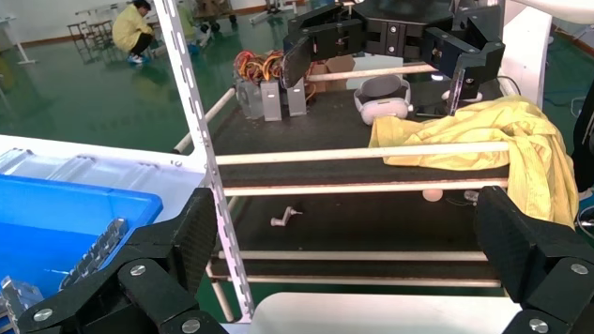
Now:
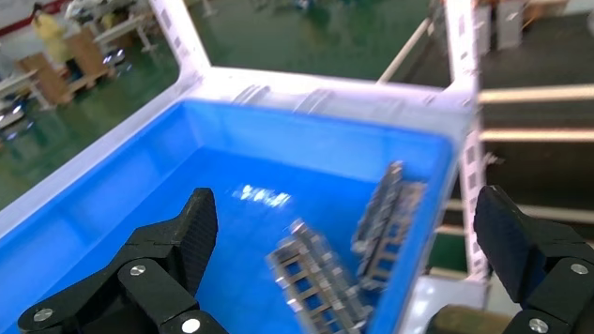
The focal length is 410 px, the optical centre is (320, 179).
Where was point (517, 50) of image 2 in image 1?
[305, 117]
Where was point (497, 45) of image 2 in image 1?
[289, 113]
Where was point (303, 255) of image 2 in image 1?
[5, 307]
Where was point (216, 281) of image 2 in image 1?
out of view
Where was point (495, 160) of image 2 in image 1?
[297, 212]
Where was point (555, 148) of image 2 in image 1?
[343, 199]
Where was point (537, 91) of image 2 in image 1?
[308, 153]
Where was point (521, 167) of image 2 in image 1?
[317, 217]
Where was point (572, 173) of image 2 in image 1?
[355, 219]
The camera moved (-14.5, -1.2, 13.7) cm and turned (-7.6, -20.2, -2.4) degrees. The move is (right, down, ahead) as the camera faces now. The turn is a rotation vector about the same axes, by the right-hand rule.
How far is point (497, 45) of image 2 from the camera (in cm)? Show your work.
In image 1: (289, 113)
Lens distortion: small
Corrected for the turn = (289, 113) rotated by (7.6, 20.2, 2.4) degrees = (442, 53)
Parallax in x = 442 - 497 = -55 px
Pixels from centre = 442 - 320 = 122 px
Depth = (focal length · move right - pixels from centre · move ahead) / parallax = (410 · (-14.5) - 122 · 13.7) / (-55) = (-5945 - 1671.4) / (-55) = -7616.4 / (-55) = 138.5 cm
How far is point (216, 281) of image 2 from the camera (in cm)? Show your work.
In image 1: out of view, so can't triangulate
Estimated depth ≈ 39.6 cm
